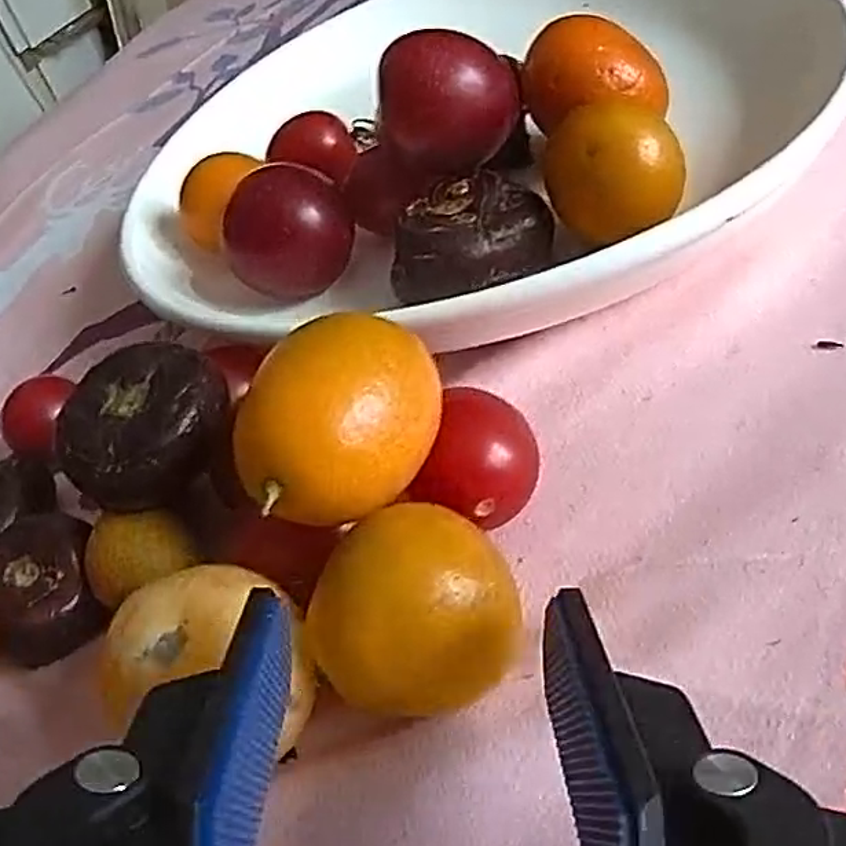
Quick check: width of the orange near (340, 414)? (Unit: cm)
3.3 cm
